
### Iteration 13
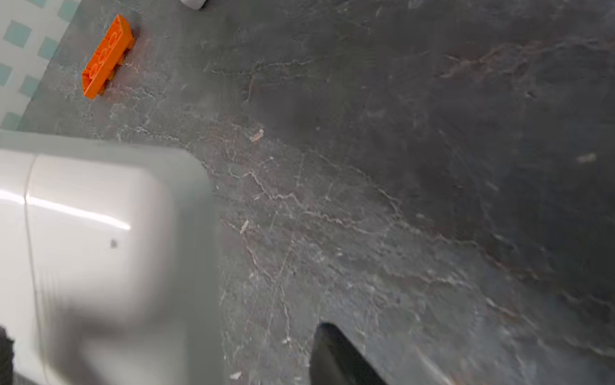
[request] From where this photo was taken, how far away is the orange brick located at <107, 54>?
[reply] roughly 34.8 cm
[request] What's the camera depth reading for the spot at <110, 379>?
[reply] roughly 9.3 cm
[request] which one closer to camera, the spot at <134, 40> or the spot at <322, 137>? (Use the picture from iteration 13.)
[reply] the spot at <322, 137>
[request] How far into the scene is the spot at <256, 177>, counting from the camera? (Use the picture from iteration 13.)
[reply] roughly 22.0 cm

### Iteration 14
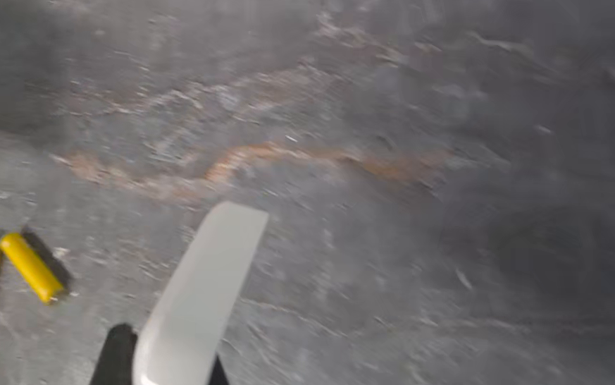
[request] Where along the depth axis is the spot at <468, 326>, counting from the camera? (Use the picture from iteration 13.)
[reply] roughly 15.5 cm

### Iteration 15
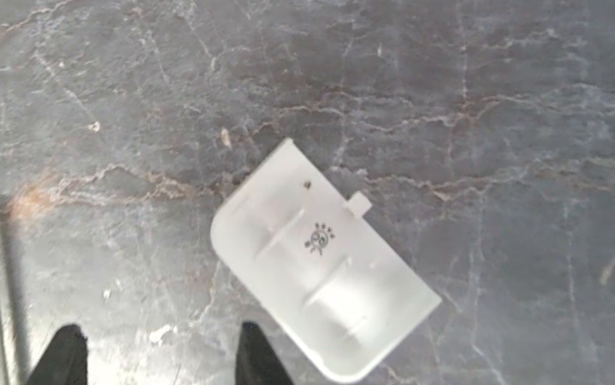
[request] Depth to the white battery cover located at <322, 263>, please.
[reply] roughly 14.7 cm
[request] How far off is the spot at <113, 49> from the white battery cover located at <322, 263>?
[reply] roughly 8.5 cm
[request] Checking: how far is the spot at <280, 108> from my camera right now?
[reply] roughly 14.3 cm
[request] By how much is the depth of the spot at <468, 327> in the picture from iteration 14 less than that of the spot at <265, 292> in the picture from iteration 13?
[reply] 3.2 cm

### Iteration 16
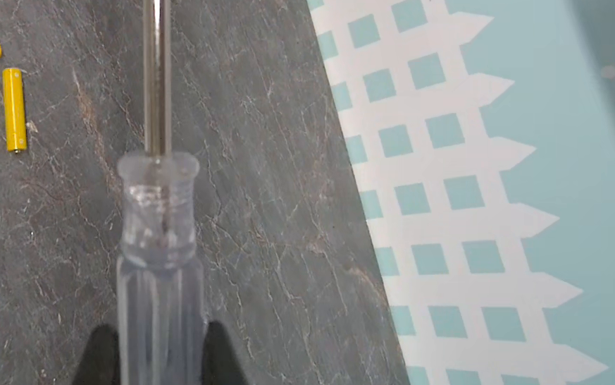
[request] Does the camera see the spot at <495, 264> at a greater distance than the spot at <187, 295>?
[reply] yes
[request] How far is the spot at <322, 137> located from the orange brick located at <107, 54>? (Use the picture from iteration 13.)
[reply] roughly 23.4 cm
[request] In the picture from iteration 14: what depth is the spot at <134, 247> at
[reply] roughly 20.4 cm
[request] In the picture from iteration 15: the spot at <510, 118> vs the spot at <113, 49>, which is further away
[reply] the spot at <510, 118>
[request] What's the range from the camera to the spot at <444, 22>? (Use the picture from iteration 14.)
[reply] roughly 17.6 cm
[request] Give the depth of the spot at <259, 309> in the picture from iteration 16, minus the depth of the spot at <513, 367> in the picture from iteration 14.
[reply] 22.2 cm
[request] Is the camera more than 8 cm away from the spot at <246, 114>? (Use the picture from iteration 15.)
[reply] yes
